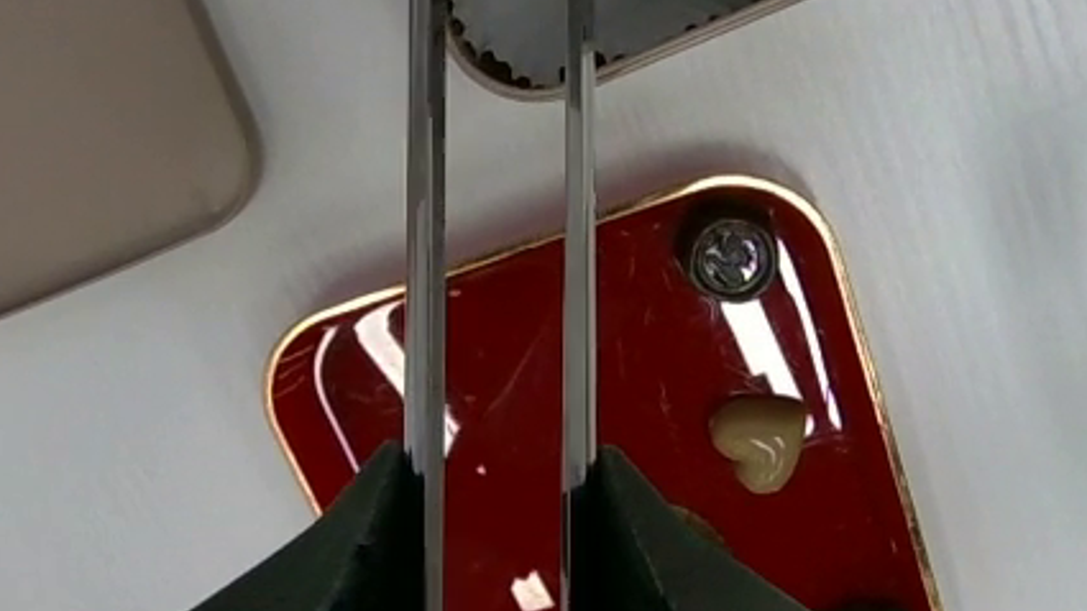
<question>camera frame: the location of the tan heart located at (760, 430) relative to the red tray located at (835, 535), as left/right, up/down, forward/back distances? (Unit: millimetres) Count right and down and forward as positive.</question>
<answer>-27, -34, -19</answer>
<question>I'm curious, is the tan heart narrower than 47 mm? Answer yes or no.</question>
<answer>Yes</answer>
